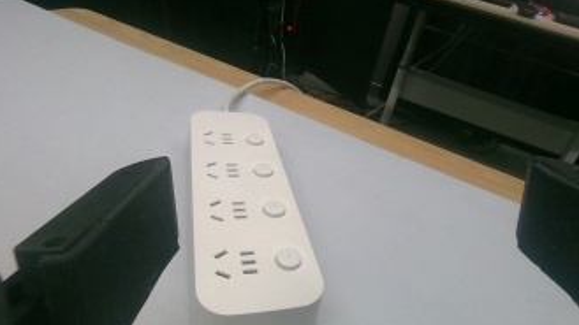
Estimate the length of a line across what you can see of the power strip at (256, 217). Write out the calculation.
Physical span: about 6.6 cm
Endpoints: (192, 217), (301, 217)
Apparent span = 301 - 192 = 109 px
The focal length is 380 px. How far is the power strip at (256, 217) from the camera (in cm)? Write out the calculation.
Distance = focal length * physical span / apparent span = 380 * 6.6 / 109 = 23.0 cm
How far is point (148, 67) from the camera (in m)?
0.462
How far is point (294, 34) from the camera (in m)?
2.015
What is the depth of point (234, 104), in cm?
42.2
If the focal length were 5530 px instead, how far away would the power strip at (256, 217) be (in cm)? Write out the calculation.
Distance = focal length * physical span / apparent span = 5530 * 6.6 / 109 = 334.8 cm
